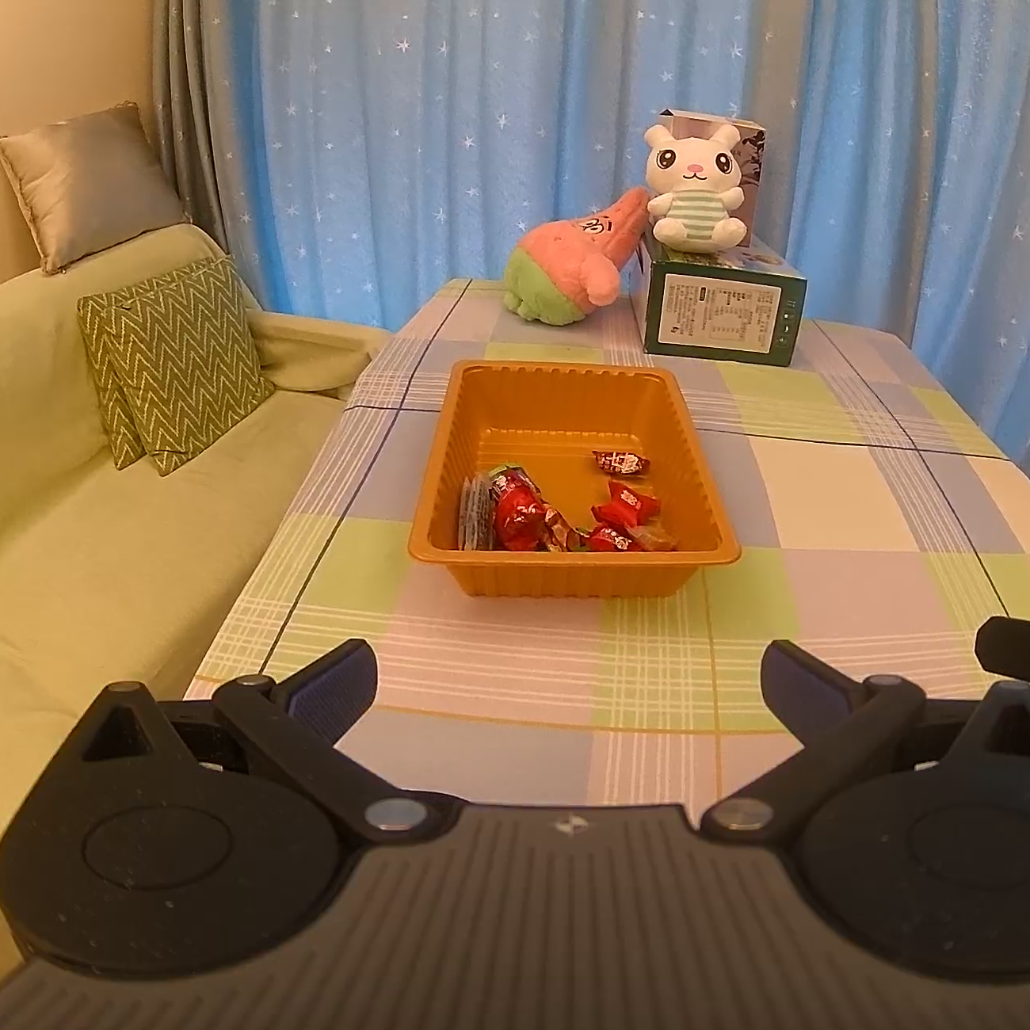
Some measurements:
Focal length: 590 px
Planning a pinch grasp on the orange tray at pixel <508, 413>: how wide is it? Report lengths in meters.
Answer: Approx. 0.212 m
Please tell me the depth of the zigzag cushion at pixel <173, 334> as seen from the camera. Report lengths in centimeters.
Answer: Approx. 98.0 cm
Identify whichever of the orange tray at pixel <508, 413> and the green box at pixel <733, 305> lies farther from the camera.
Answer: The green box
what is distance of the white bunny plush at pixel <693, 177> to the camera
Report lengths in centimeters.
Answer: Approx. 64.5 cm
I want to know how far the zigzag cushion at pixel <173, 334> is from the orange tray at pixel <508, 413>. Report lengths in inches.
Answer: Approx. 35.0 in
